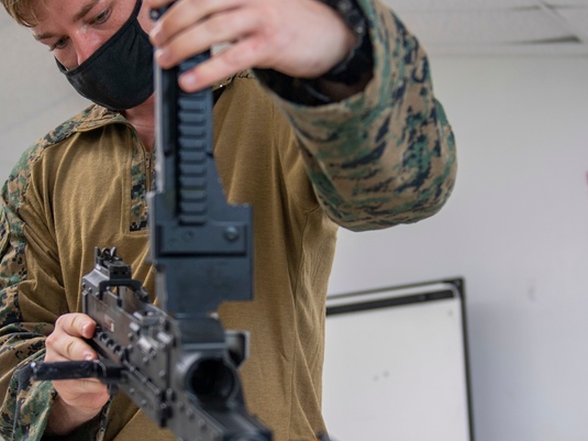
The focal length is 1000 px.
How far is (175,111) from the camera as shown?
72 centimetres

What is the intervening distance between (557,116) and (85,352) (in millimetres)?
2990

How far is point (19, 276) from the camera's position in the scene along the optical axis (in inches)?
50.5

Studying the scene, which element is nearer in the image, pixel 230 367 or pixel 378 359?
pixel 230 367

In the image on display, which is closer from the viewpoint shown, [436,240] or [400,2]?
[400,2]

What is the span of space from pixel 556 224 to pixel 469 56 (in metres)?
0.74

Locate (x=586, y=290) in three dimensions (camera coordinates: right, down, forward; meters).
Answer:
(1.03, 0.25, 3.49)

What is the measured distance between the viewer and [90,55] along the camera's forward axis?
1.18 metres

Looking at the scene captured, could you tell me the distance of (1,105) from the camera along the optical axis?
3.89 meters

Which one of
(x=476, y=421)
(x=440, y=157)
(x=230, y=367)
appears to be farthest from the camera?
(x=476, y=421)

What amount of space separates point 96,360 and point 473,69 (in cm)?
318

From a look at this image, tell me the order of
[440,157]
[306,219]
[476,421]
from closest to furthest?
[440,157] < [306,219] < [476,421]

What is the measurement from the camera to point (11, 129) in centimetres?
410

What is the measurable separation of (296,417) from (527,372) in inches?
105

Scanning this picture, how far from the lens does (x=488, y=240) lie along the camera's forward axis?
3756mm

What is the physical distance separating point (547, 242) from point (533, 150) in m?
0.35

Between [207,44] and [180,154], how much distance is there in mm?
84

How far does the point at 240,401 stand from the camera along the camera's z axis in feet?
2.12

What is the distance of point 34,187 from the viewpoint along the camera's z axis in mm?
1311

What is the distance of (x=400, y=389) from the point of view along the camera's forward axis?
3758 mm

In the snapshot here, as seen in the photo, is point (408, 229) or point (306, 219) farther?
point (408, 229)

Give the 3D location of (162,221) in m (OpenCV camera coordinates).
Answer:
(-0.09, 0.00, 0.69)

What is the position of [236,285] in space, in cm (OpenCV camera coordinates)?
(-4, 5, 71)
